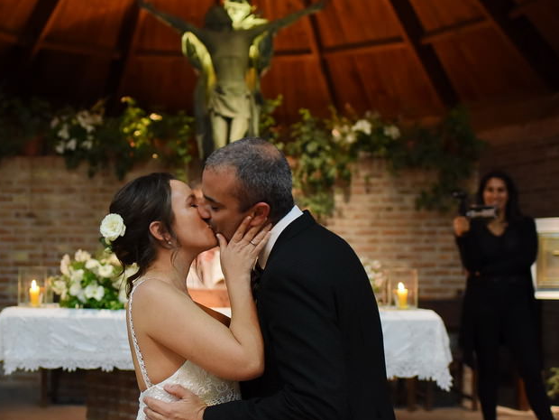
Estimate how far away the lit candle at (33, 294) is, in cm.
459.4
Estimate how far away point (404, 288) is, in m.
4.918
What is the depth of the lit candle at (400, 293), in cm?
453.1
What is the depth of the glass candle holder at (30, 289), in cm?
488.3
